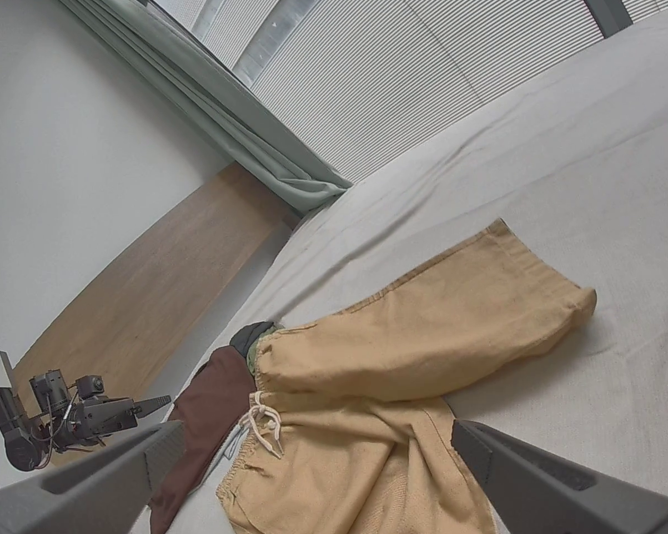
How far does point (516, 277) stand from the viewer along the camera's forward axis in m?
0.285

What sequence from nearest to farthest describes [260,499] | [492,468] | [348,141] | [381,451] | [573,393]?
[492,468]
[573,393]
[381,451]
[260,499]
[348,141]

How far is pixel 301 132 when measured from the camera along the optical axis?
1276 millimetres

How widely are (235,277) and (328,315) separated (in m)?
0.766

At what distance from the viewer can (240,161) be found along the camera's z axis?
4.200 feet

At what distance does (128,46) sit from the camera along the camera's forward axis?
1.032 m

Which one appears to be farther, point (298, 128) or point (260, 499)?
point (298, 128)

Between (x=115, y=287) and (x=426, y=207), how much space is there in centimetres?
102.5

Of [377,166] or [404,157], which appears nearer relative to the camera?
[404,157]

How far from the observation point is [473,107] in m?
0.973

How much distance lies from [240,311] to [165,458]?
3.207ft

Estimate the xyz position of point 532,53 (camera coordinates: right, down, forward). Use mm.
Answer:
(707, -757, 766)

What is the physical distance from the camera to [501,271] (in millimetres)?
311

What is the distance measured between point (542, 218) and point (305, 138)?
3.851 feet

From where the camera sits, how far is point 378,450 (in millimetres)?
240

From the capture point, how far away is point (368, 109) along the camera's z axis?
1.115m

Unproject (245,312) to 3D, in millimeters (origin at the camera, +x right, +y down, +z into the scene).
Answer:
(-304, 154, 950)

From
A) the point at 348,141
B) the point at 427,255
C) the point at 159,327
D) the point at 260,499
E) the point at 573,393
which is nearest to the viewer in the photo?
the point at 573,393

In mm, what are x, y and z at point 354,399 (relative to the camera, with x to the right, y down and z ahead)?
(24, 148, 304)

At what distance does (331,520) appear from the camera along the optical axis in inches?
7.93

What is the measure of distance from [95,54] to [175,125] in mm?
673

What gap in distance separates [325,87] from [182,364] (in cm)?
123.8

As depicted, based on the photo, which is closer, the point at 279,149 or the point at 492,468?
the point at 492,468
